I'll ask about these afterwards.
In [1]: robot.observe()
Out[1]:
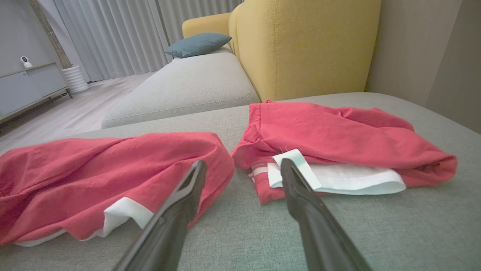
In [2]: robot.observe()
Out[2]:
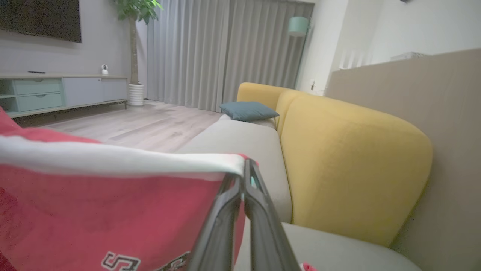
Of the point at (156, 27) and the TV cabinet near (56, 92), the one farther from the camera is the point at (156, 27).
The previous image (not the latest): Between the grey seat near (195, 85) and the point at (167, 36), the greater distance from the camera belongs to the point at (167, 36).
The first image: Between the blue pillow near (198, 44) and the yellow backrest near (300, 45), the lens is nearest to the yellow backrest.
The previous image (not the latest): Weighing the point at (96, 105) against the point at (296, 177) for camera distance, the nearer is the point at (296, 177).
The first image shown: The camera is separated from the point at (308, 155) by 202 mm.
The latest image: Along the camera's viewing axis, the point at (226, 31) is 3366 mm out.
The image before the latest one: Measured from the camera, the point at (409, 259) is 136 mm away.
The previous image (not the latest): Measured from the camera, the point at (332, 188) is 173 mm away.
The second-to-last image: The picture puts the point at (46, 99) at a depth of 2152 mm.
